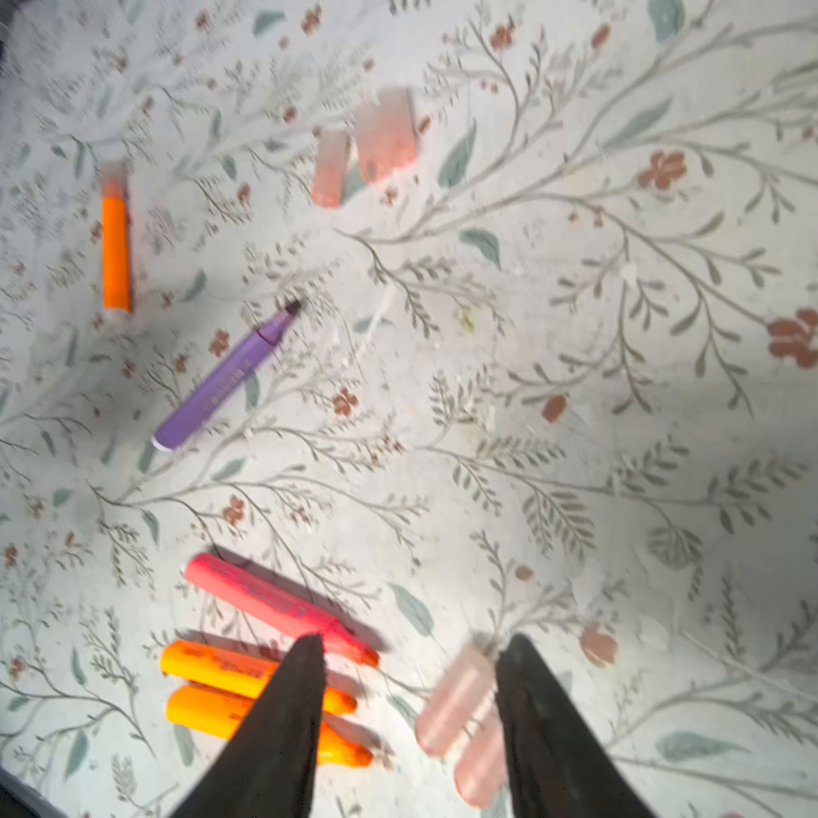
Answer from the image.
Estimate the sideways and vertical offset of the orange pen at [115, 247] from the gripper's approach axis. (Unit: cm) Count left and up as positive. [21.6, 2.9]
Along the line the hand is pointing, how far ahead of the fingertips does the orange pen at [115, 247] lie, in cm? 29.1
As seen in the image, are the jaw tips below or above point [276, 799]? above
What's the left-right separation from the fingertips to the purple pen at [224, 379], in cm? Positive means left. 10.3
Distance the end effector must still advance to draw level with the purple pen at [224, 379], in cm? 17.5
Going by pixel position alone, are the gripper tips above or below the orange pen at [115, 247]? below
